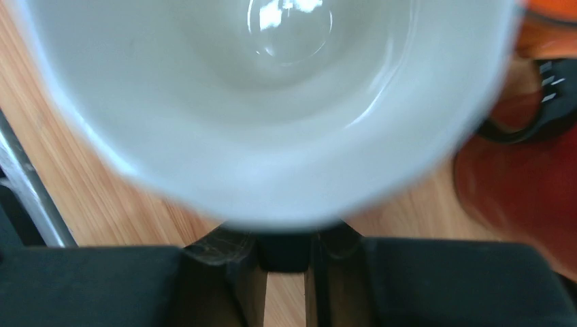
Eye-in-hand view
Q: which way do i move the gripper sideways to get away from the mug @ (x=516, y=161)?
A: left
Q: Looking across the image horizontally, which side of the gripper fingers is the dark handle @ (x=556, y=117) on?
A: right
